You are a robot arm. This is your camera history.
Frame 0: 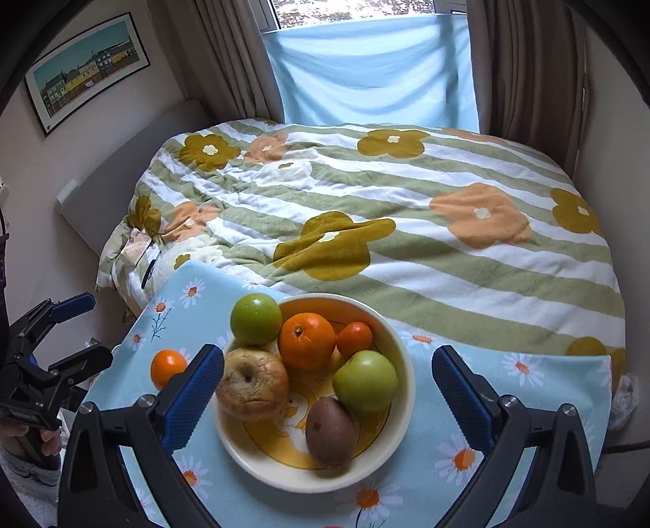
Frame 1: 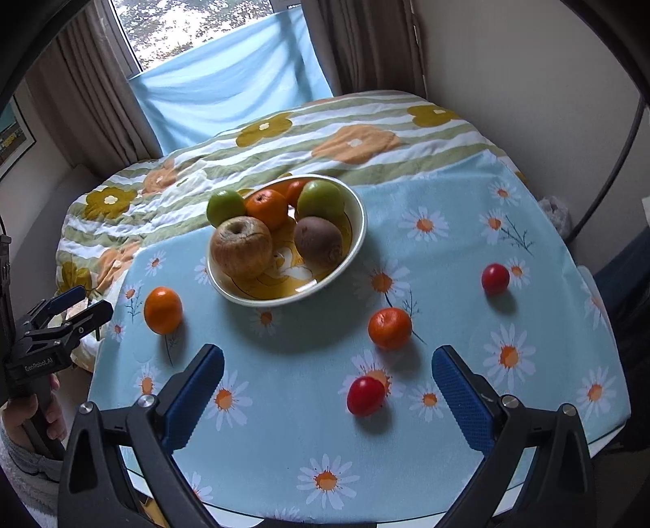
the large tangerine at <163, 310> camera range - 25.1 cm
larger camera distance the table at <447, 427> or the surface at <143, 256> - the surface at <143, 256>
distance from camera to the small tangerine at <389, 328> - 20.0 cm
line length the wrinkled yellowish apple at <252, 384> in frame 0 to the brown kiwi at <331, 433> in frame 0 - 7.8 cm
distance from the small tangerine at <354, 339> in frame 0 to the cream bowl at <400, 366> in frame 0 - 5.0 cm
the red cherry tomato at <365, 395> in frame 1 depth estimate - 18.0 cm
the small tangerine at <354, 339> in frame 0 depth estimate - 22.6 cm
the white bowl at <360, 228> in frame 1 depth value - 26.5 cm
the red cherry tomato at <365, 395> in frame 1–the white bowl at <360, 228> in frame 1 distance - 16.9 cm
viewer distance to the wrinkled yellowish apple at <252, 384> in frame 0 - 19.4 cm
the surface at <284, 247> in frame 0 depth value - 65.0 cm
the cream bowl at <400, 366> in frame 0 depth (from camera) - 20.5 cm
